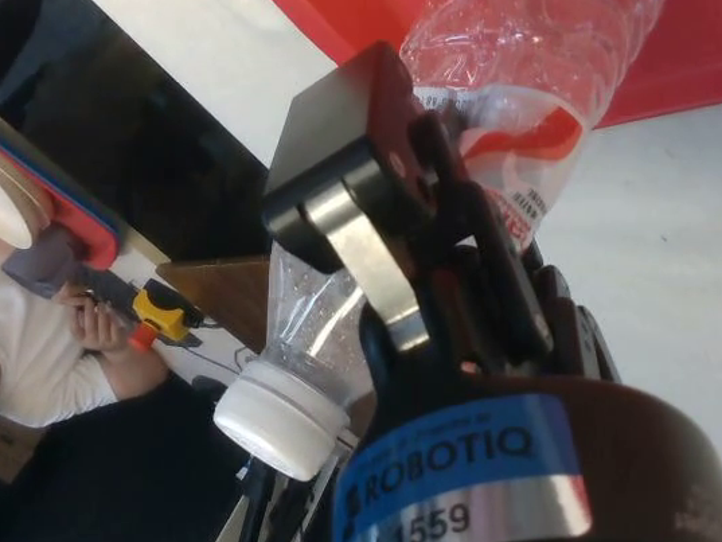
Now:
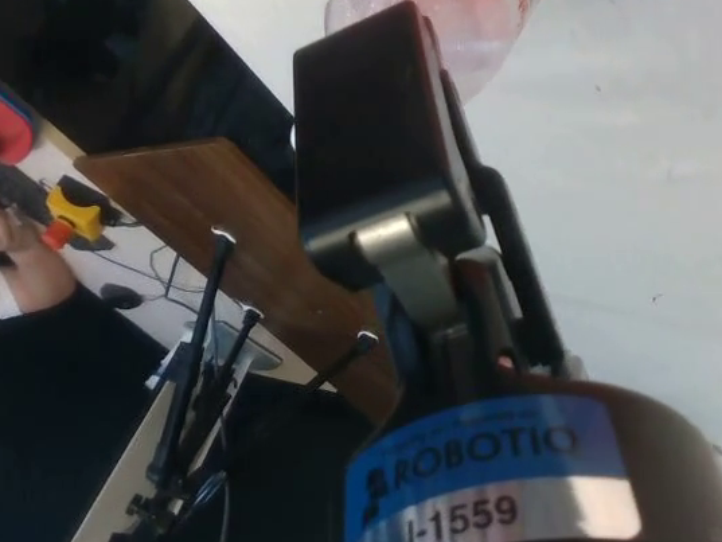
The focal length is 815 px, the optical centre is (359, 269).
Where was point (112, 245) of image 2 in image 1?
[199, 342]
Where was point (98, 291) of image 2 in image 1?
[190, 381]
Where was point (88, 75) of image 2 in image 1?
[180, 175]
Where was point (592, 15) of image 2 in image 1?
[648, 168]
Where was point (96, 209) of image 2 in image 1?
[179, 312]
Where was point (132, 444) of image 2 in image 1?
out of view
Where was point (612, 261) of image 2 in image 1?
[701, 408]
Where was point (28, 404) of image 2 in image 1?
[128, 488]
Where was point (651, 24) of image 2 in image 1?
[716, 180]
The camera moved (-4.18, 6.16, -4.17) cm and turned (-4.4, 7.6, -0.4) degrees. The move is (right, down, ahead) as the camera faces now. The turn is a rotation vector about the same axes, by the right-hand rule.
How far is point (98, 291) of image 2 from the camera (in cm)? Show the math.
In image 1: (190, 381)
Lens distortion: small
Without the rotation = (190, 381) rotated by (4.4, -7.6, 0.4) degrees = (75, 319)
Parallax in y = 319 - 291 = 28 px
Pixels from centre = 319 - 269 = 50 px
Depth = (focal length · move down - pixels from centre · move ahead) / parallax = (815 · 6.16 - 50 · (-4.17)) / 28 = (5020.4 - (-208.5)) / 28 = 5228.9 / 28 = 186.7 cm
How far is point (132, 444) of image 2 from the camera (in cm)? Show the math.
In image 1: out of view, so can't triangulate
Depth ≈ 133.6 cm
